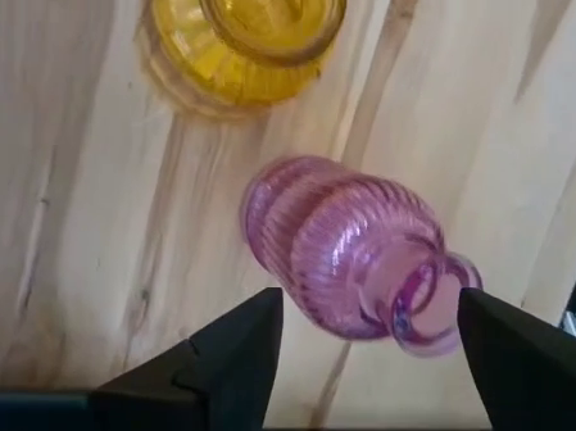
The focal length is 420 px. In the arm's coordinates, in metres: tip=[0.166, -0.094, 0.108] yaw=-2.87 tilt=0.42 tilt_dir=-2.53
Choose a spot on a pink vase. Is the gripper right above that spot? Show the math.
Pink vase: at (355, 262)
Spot straight below the gripper: (345, 283)
Gap right in the picture ~ 0.004 m
Gap up in the picture ~ 0.006 m
Picture right, in the arm's axes = (cos(yaw), sin(yaw)) = (cos(-2.87), sin(-2.87)) = (-0.963, -0.268)
Picture up, in the arm's axes = (-sin(yaw), cos(yaw)) = (0.268, -0.963)
Move = gap right * picture right + gap up * picture up = 0.004 * (-0.963, -0.268) + 0.006 * (0.268, -0.963) = (-0.002, -0.007) m
Target = tip + move = (0.166, -0.094) + (-0.002, -0.007) = (0.164, -0.101) m
Length of the move = sqrt((-0.002)**2 + (-0.007)**2) = 0.007 m
Lined up (within 0.02 m)? 0.007 < 0.02, so yes
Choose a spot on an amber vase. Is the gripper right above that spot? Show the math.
Amber vase: at (244, 46)
Spot straight below the gripper: (345, 283)
Gap right in the picture ~ -0.029 m
Gap up in the picture ~ 0.065 m
Picture right, in the arm's axes = (cos(yaw), sin(yaw)) = (cos(-2.87), sin(-2.87)) = (-0.963, -0.268)
Picture up, in the arm's axes = (-sin(yaw), cos(yaw)) = (0.268, -0.963)
Move = gap right * picture right + gap up * picture up = -0.029 * (-0.963, -0.268) + 0.065 * (0.268, -0.963) = (0.045, -0.055) m
Target = tip + move = (0.166, -0.094) + (0.045, -0.055) = (0.211, -0.149) m
Length of the move = sqrt(0.045**2 + (-0.055)**2) = 0.071 m
Lined up (within 0.02 m)? 0.071 >= 0.02, so no
